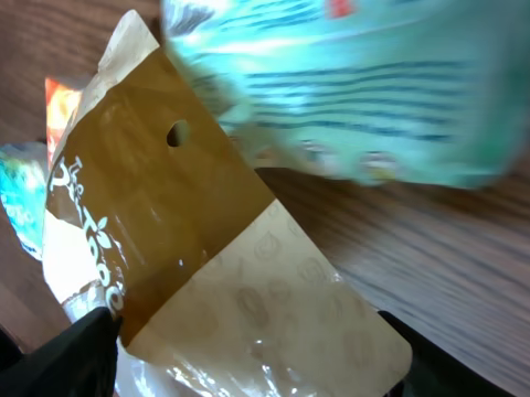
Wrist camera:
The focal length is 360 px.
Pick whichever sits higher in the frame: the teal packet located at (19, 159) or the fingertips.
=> the teal packet located at (19, 159)
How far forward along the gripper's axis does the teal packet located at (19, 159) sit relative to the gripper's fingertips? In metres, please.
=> 0.111 metres
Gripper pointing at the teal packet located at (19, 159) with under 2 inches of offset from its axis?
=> nope
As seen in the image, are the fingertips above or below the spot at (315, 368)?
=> above
